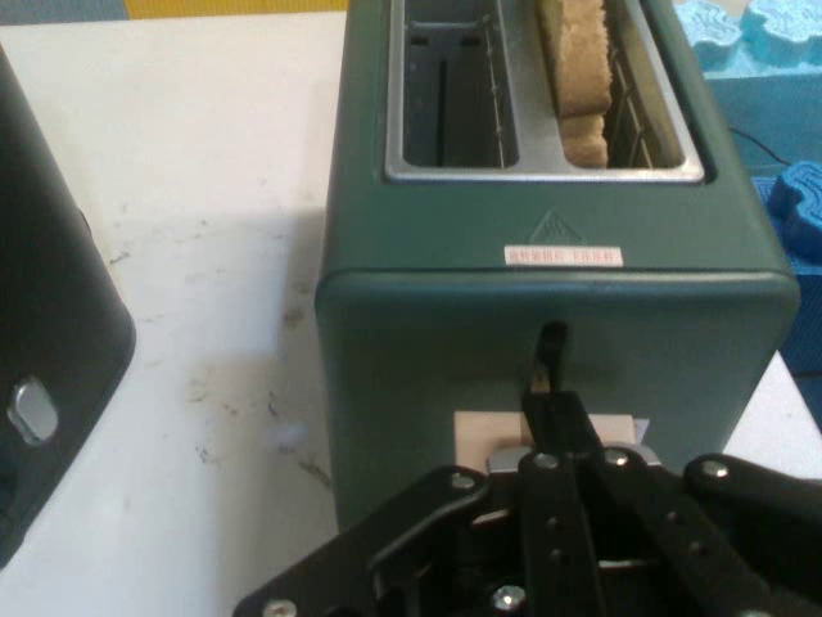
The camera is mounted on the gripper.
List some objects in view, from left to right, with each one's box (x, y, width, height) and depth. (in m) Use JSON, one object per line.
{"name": "green toaster", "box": [316, 0, 483, 527], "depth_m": 0.204}
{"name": "bread slice", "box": [537, 0, 74, 117], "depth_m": 0.222}
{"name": "bread slice", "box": [560, 114, 48, 54], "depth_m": 0.239}

